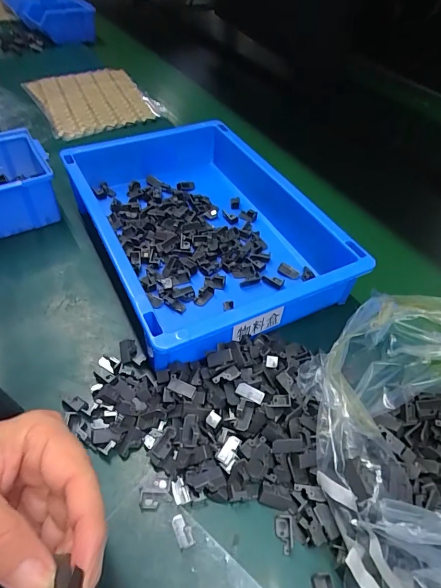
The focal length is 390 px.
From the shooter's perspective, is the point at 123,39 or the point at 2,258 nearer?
the point at 2,258

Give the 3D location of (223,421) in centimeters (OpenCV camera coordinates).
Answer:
(0.3, 9.5, 29.1)

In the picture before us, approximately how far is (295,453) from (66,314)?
245 mm

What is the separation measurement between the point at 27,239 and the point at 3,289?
0.243 ft

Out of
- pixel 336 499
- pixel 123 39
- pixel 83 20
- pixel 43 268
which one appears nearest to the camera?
pixel 336 499

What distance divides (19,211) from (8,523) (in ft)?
1.14

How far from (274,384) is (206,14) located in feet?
3.01

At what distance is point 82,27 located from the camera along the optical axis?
2.479 ft

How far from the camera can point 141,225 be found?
1.417 ft

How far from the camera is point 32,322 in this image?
0.37 m

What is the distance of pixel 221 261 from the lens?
0.41 m

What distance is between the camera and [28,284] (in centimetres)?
39.7

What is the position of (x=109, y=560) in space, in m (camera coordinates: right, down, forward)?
(-0.071, 0.170, 0.249)

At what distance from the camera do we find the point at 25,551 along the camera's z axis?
150mm

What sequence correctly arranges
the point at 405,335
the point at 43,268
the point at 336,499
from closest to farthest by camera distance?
1. the point at 336,499
2. the point at 405,335
3. the point at 43,268

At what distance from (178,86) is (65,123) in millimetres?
283

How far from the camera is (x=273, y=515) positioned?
0.27m

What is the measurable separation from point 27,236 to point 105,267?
0.10 meters

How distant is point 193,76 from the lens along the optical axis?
767 millimetres

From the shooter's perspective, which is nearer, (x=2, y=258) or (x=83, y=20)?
(x=2, y=258)

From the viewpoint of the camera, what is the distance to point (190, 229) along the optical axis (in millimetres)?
434

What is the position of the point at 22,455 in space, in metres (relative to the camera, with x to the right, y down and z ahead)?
(-0.090, 0.073, 0.176)

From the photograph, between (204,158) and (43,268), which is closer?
(43,268)
